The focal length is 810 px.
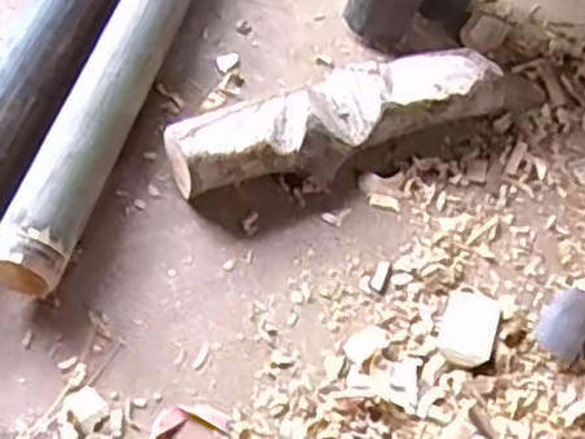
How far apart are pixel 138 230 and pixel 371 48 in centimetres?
33.1

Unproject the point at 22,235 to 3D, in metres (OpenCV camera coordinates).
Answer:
(-0.220, 0.013, 0.657)

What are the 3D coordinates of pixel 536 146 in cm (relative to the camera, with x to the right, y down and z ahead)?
(24.4, -7.3, 80.8)

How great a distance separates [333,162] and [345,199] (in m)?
0.04

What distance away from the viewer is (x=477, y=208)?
30.35 inches

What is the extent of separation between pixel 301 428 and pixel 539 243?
0.28 metres

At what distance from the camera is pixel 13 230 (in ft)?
2.16

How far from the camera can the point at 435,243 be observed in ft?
2.45

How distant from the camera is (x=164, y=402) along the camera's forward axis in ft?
2.16

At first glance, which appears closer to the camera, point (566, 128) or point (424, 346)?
point (424, 346)

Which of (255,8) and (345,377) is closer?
(345,377)

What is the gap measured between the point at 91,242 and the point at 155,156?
0.374 ft

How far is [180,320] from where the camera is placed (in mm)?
698

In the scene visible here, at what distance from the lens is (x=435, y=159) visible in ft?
2.61

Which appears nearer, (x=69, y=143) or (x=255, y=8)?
(x=69, y=143)

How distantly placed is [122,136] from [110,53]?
8.7cm

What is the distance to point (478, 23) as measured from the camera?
89.5 cm

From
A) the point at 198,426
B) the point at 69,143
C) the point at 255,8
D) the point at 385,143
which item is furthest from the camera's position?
the point at 255,8

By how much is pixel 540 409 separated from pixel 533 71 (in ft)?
1.22

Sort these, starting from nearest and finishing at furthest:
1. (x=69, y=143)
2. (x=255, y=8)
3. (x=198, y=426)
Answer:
(x=198, y=426) → (x=69, y=143) → (x=255, y=8)

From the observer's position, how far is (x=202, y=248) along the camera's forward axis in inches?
29.08

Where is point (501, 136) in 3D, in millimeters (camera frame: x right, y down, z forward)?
(210, -84, 814)

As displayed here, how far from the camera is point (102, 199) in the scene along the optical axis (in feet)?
2.46
